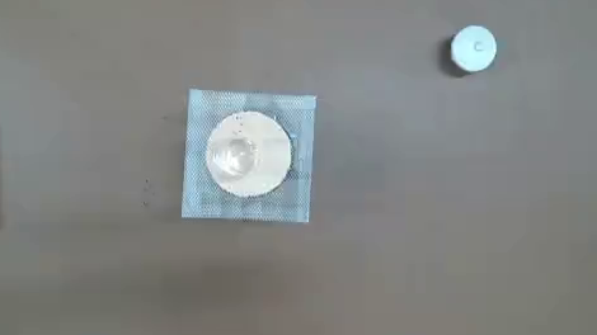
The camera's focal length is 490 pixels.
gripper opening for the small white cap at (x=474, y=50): 50 millimeters
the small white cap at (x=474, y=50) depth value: 562 millimeters
